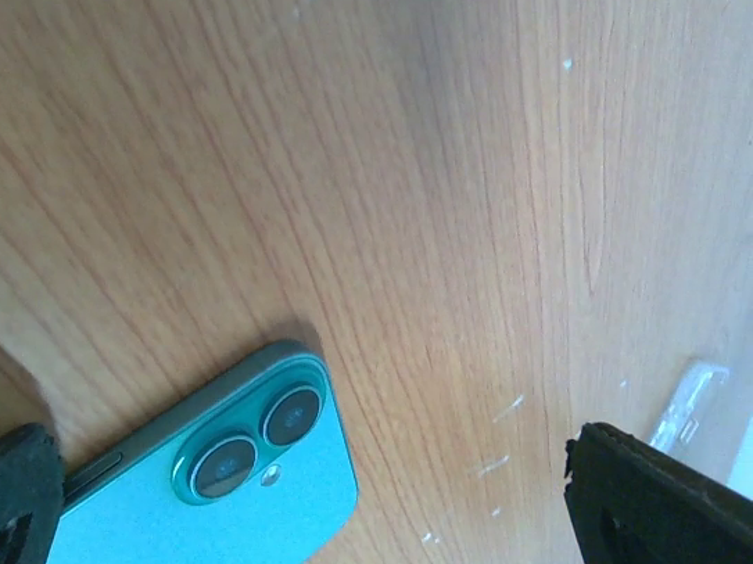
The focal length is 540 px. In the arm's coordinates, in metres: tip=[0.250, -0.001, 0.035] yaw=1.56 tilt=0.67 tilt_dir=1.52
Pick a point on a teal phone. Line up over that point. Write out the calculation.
Teal phone: at (212, 506)
Spot straight below the gripper: (246, 393)
Gap right in the picture ~ -0.011 m
Gap up in the picture ~ -0.026 m
Picture right, in the arm's axes = (cos(yaw), sin(yaw)) = (cos(1.56), sin(1.56)) = (0.011, 1.000)
Picture up, in the arm's axes = (-sin(yaw), cos(yaw)) = (-1.000, 0.011)
Move = gap right * picture right + gap up * picture up = -0.011 * (0.011, 1.000) + (-0.026) * (-1.000, 0.011) = (0.026, -0.011) m
Goal = tip + move = (0.250, -0.001) + (0.026, -0.011) = (0.276, -0.012) m
Length of the move = sqrt(0.026**2 + (-0.011)**2) = 0.028 m
Lined up before moving (within 0.02 m)? 0.028 >= 0.02, so no
